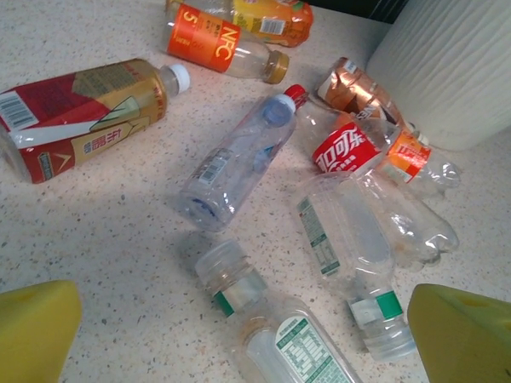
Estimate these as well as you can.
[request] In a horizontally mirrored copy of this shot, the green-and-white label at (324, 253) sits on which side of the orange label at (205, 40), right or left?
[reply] left
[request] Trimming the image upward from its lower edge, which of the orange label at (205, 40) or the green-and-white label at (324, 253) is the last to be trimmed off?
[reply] the orange label
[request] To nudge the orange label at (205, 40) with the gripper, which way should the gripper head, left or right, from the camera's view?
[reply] left
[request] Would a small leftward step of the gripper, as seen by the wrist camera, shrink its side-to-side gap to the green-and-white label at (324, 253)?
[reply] no
